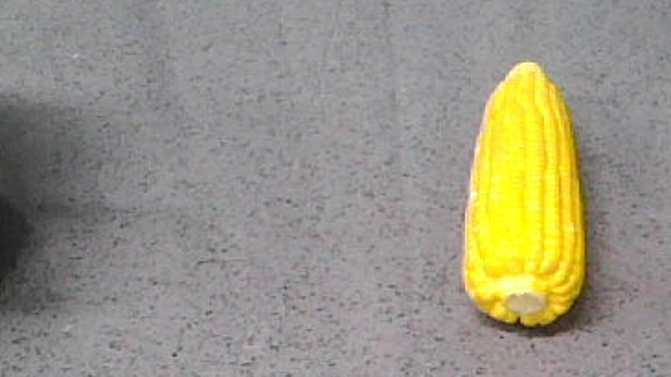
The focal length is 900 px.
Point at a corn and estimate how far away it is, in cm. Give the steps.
Pixel: (523, 216)
Endpoints: (469, 194), (580, 194)
Span in pixels = 580 − 469 = 111 px
Physical span ≈ 4.8 cm
Distance = focal length × physical span ÷ span in pixels = 900 × 4.8 ÷ 111 = 38.9 cm
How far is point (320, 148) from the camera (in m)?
0.49
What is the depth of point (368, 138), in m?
0.49
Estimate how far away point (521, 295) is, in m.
0.36
